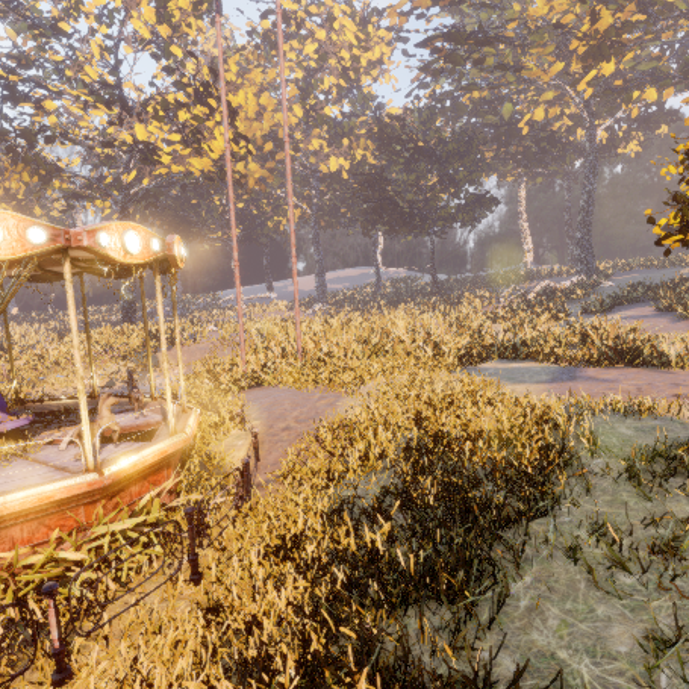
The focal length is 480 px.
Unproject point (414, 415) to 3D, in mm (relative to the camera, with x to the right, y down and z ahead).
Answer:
(1511, 1568, 10566)

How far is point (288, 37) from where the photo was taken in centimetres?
6323

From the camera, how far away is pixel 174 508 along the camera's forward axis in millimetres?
9490

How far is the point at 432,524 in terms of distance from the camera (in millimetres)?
6583

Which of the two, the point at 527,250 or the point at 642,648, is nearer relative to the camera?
the point at 642,648

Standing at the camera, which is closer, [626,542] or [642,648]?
[642,648]

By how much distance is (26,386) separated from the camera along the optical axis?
2529 centimetres

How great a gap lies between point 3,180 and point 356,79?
4091 cm

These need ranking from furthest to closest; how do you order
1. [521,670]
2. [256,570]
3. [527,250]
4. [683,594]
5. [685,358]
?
[527,250] > [685,358] > [256,570] > [683,594] > [521,670]

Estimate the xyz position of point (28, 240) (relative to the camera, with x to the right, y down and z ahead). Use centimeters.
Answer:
(-419, -137, 638)

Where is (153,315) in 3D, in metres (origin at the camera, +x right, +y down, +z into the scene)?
(-29.59, -4.35, 74.73)

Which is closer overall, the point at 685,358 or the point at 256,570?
the point at 256,570

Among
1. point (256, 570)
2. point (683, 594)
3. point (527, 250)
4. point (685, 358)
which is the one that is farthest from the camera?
point (527, 250)

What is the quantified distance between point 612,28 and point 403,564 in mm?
35807

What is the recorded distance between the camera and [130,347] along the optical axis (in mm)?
28727

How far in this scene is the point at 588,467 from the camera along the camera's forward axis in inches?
287

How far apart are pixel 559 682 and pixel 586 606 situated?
1.03m

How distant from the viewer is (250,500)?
8.81 m

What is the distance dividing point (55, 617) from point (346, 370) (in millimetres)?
11553

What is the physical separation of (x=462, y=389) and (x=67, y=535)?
8335mm

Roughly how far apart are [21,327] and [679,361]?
6871 centimetres

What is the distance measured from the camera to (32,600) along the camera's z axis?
658cm

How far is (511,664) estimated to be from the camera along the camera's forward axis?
433cm
